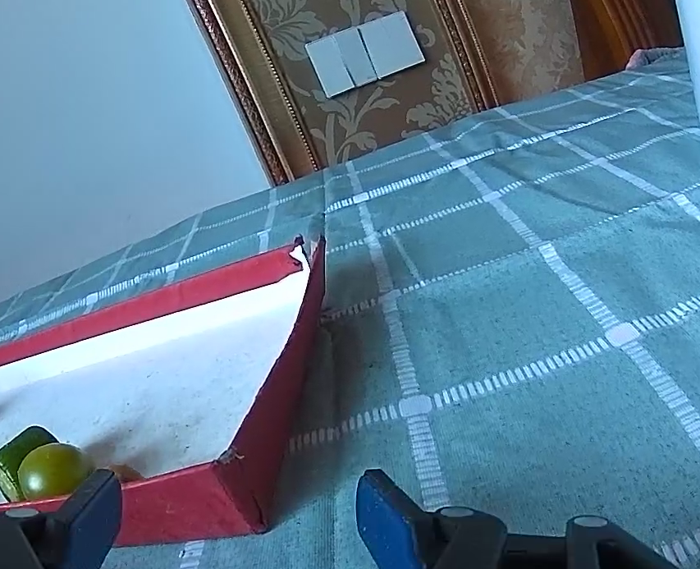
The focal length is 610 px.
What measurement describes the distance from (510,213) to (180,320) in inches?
8.74

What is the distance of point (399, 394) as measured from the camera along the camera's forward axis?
0.251 metres

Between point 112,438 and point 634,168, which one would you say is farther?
point 634,168

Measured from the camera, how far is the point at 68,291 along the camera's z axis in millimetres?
628

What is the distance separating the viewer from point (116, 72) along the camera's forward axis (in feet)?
2.809

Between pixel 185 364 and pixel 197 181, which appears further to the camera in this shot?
pixel 197 181

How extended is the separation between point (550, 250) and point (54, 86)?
0.813 m

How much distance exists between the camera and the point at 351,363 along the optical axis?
28.8cm

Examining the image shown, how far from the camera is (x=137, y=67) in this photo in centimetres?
86.3

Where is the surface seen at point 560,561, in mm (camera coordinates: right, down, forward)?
(34, 41, 83)

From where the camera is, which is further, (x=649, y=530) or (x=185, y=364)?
(x=185, y=364)

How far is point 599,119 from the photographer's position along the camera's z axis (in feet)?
1.689

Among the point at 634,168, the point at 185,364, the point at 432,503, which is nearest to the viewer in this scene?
the point at 432,503

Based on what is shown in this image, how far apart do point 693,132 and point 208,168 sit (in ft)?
2.352

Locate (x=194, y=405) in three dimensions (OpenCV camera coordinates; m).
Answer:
(-0.077, 0.061, 0.298)

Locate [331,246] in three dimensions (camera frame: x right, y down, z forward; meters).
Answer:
(-0.013, -0.027, 0.444)

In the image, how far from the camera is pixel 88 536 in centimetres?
9.4

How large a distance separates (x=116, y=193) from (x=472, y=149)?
600 mm

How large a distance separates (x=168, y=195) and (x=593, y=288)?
782 mm

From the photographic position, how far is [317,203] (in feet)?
1.872

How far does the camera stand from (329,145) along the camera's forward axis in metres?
0.920

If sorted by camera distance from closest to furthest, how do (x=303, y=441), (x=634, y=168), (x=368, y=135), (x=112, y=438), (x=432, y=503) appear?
(x=432, y=503) < (x=303, y=441) < (x=112, y=438) < (x=634, y=168) < (x=368, y=135)

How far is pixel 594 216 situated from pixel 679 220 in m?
0.055
